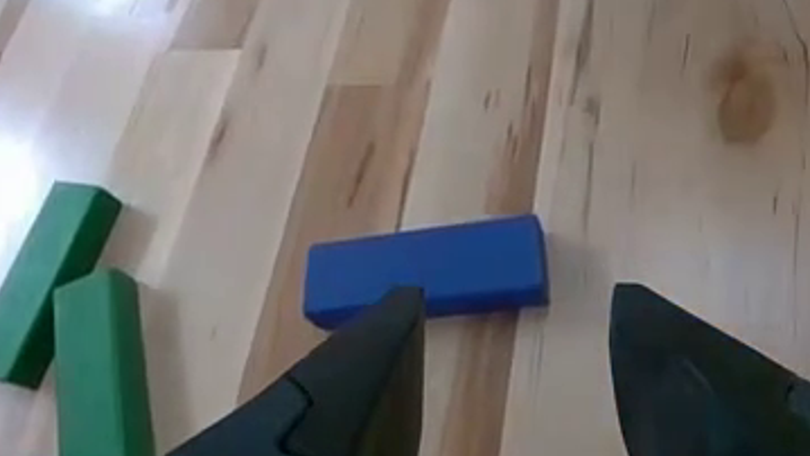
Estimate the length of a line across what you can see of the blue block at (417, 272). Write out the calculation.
Actual span ≈ 7.7 cm
Edges: (302, 285), (547, 259)
Span in the image = √((547 - 302)² + (285 - 259)²) = 246 px
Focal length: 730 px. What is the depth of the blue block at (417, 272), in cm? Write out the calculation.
Depth = focal length · actual span / span in the image = 730 · 7.7 / 246 = 22.8 cm
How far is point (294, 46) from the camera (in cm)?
29.9
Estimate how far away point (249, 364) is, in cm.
23.8
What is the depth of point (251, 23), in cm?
31.1
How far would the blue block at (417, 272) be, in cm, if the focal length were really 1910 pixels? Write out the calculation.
Depth = focal length · actual span / span in the image = 1910 · 7.7 / 246 = 59.8 cm
